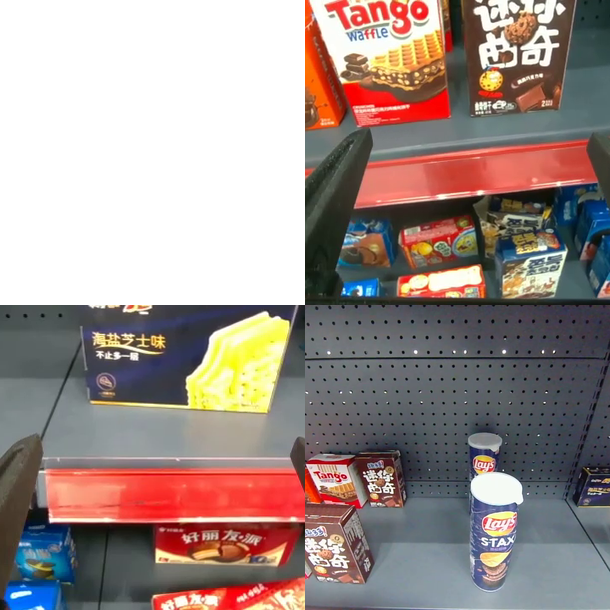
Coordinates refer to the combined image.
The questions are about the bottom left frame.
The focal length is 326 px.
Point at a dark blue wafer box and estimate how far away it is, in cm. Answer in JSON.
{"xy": [188, 346], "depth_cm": 27.2}
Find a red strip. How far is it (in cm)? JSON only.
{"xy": [176, 492], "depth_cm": 25.5}
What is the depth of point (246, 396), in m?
0.300
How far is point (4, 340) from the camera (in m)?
0.441
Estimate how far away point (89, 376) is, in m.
0.295
